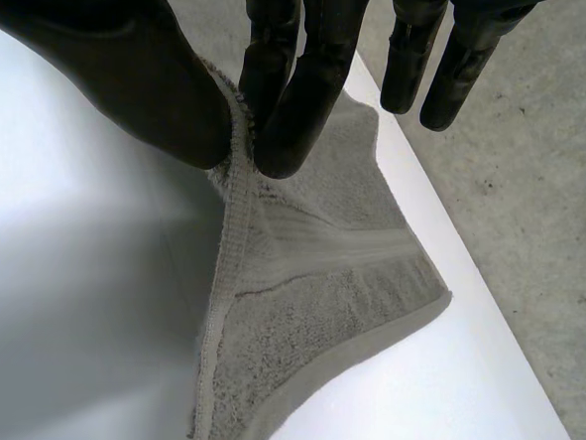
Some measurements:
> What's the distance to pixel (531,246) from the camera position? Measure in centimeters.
approx. 58.0 cm
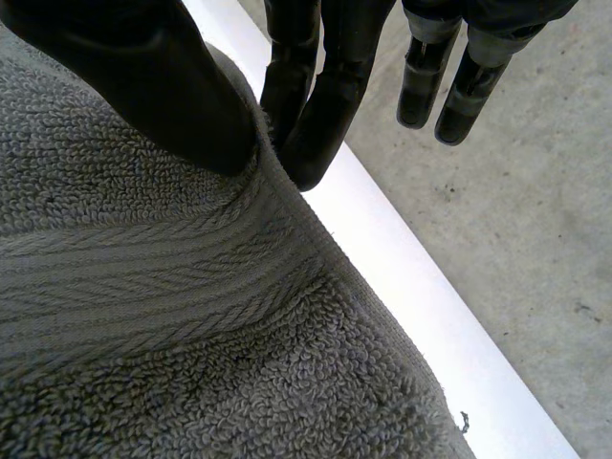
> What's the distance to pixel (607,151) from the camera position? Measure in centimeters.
approx. 41.3 cm
